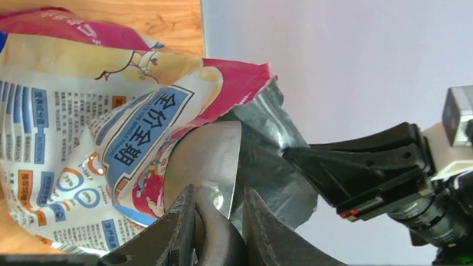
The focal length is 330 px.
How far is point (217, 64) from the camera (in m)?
0.254
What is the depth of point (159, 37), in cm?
58.0
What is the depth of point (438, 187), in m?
0.322
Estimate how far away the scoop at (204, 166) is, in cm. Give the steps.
Actual span ≈ 4.1 cm
Edges: (168, 162), (237, 170)
Apparent span = √((237 - 168)² + (170 - 162)²) = 69 px
Depth = focal length × actual span / apparent span = 330 × 4.1 / 69 = 19.6 cm
